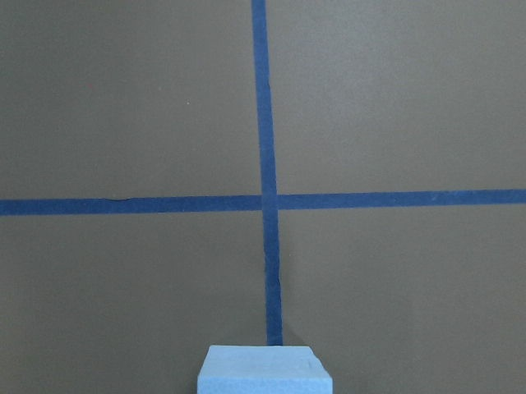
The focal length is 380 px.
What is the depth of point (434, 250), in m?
0.243
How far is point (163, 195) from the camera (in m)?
0.237
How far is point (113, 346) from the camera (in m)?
0.223
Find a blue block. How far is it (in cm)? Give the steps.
Position in the image: (234, 369)
Edges: (201, 369), (324, 369)
Size in the image = 324 - 201 = 123 px
Actual size ~ 5.8 cm
Depth = focal length * actual size / size in the image = 380 * 5.8 / 123 = 17.9 cm
